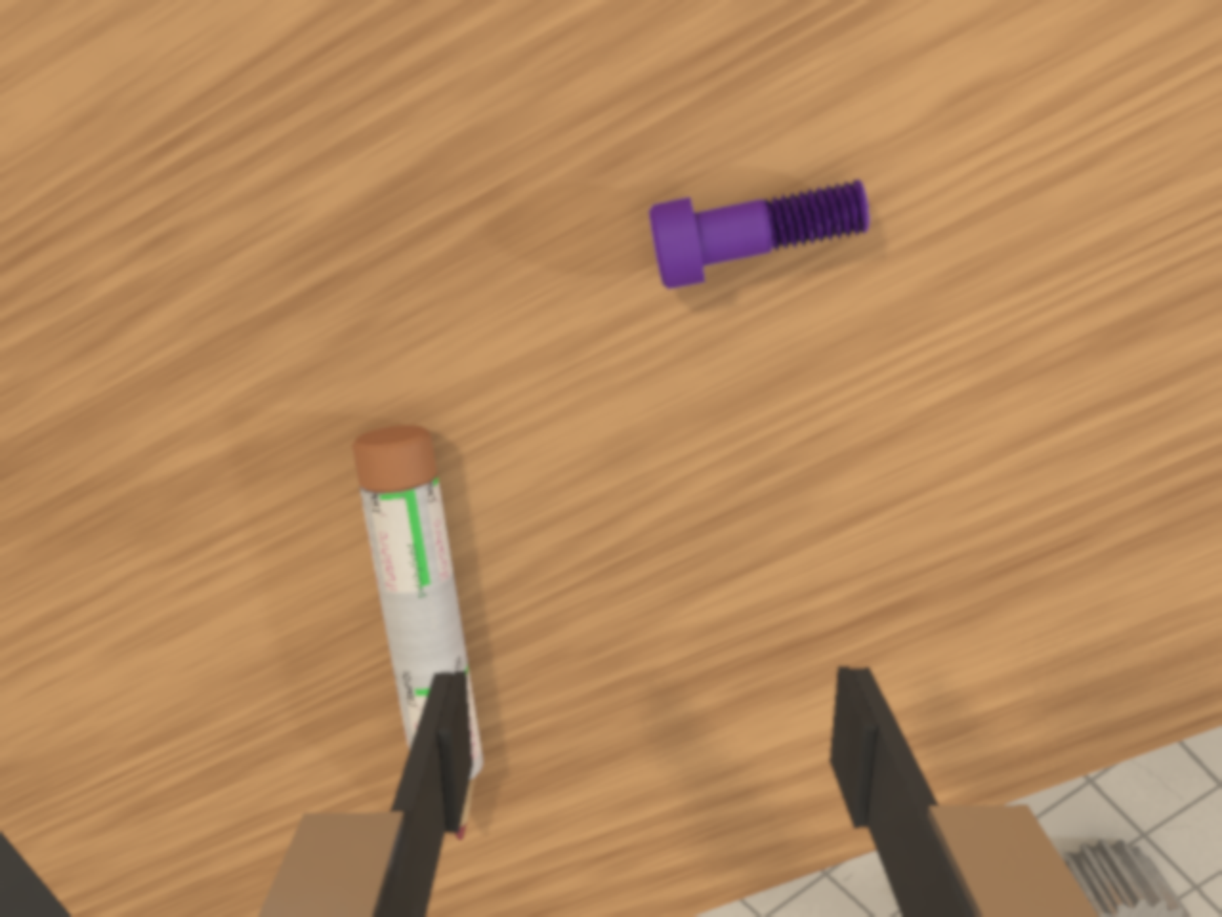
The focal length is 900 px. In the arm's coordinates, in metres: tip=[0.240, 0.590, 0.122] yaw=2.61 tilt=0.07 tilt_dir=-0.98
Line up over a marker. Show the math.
Marker: at (413, 568)
Spot straight below the gripper: (654, 557)
Offset right in the picture ~ -0.058 m
Offset up in the picture ~ 0.003 m
Picture right, in the arm's axes = (cos(yaw), sin(yaw)) = (cos(2.61), sin(2.61)) = (-0.862, 0.507)
Picture up, in the arm's axes = (-sin(yaw), cos(yaw)) = (-0.507, -0.862)
Move = offset right * picture right + offset up * picture up = -0.058 * (-0.862, 0.507) + 0.003 * (-0.507, -0.862) = (0.048, -0.032) m
Goal = tip + move = (0.240, 0.590) + (0.048, -0.032) = (0.288, 0.558) m
Length of the move = sqrt(0.048**2 + (-0.032)**2) = 0.058 m
Lined up to begin with (within 0.02 m)? 0.058 >= 0.02, so no
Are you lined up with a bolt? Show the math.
Bolt: at (751, 228)
Spot straight below the gripper: (654, 557)
Offset right in the picture ~ 0.020 m
Offset up in the picture ~ 0.082 m
Picture right, in the arm's axes = (cos(yaw), sin(yaw)) = (cos(2.61), sin(2.61)) = (-0.862, 0.507)
Picture up, in the arm's axes = (-sin(yaw), cos(yaw)) = (-0.507, -0.862)
Move = offset right * picture right + offset up * picture up = 0.020 * (-0.862, 0.507) + 0.082 * (-0.507, -0.862) = (-0.059, -0.061) m
Goal = tip + move = (0.240, 0.590) + (-0.059, -0.061) = (0.181, 0.529) m
Length of the move = sqrt((-0.059)**2 + (-0.061)**2) = 0.085 m
Lined up (within 0.02 m)? 0.085 >= 0.02, so no
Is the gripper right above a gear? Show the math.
Gear: at (1123, 881)
Spot straight below the gripper: (654, 557)
Offset right in the picture ~ 0.124 m
Offset up in the picture ~ -0.085 m
Picture right, in the arm's axes = (cos(yaw), sin(yaw)) = (cos(2.61), sin(2.61)) = (-0.862, 0.507)
Picture up, in the arm's axes = (-sin(yaw), cos(yaw)) = (-0.507, -0.862)
Move = offset right * picture right + offset up * picture up = 0.124 * (-0.862, 0.507) + (-0.085) * (-0.507, -0.862) = (-0.064, 0.136) m
Goal = tip + move = (0.240, 0.590) + (-0.064, 0.136) = (0.176, 0.726) m
Length of the move = sqrt((-0.064)**2 + 0.136**2) = 0.150 m
Lined up (within 0.02 m)? 0.150 >= 0.02, so no
